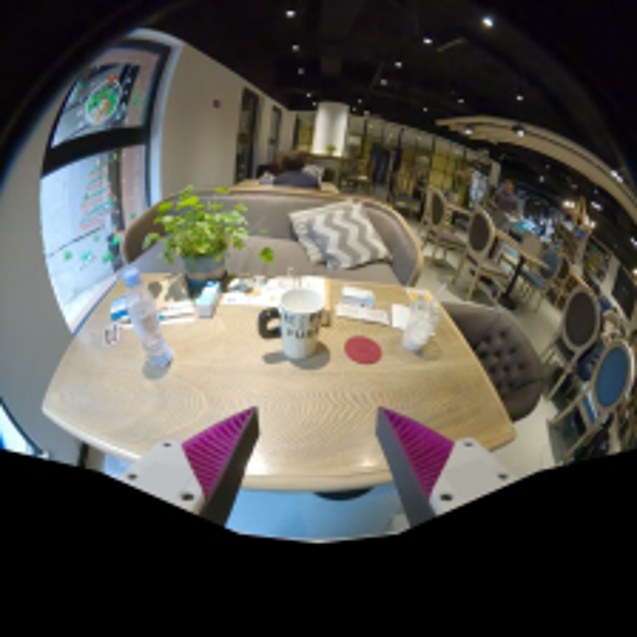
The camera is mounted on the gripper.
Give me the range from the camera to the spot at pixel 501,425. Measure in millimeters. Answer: I'd say 415 mm.
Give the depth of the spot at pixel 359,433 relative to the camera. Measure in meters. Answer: Roughly 0.402 m.
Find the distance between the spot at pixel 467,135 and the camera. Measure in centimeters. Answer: 398.0 cm from the camera.
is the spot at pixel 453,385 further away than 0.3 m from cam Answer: Yes.
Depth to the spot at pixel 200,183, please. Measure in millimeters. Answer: 2147 mm.
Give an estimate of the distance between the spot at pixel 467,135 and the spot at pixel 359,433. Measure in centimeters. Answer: 697.5 cm
